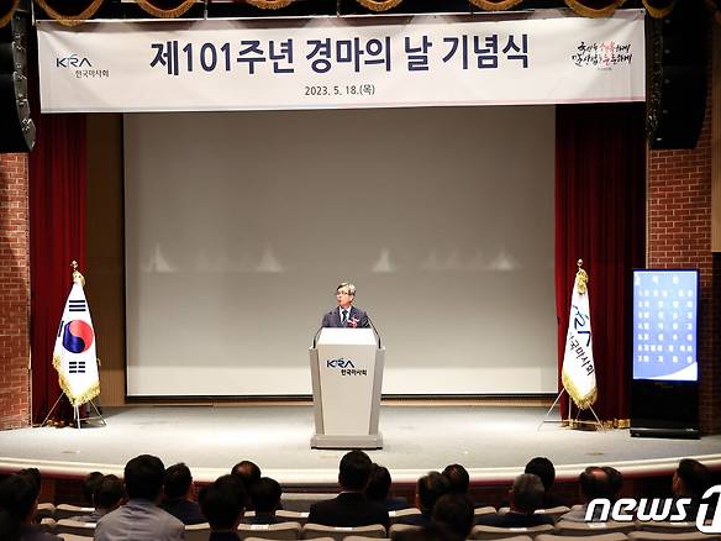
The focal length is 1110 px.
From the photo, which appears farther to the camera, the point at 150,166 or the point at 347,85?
the point at 150,166

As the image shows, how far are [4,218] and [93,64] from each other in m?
2.03

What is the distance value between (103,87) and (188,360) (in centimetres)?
358

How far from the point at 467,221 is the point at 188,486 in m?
6.69

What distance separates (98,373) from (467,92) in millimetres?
4671

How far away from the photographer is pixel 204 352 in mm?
11373

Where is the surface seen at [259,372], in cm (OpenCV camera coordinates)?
(-103, 105, 1137)

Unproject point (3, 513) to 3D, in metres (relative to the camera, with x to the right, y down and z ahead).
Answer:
(-1.16, 0.79, 3.59)

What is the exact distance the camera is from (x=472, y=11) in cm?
863

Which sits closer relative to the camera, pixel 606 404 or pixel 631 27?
pixel 631 27

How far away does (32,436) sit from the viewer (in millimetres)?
9571

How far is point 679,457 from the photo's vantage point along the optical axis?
324 inches

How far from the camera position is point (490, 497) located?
7534 millimetres

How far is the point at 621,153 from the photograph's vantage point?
1032cm

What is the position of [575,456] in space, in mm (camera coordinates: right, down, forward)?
(1628, 1404, 8401)

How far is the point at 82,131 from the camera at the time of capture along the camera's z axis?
34.2 ft

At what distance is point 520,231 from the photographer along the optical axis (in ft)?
36.9

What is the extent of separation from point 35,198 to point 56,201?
7.7 inches

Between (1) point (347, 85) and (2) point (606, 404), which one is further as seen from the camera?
(2) point (606, 404)

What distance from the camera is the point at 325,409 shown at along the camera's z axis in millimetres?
8412

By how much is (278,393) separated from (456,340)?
6.23 ft
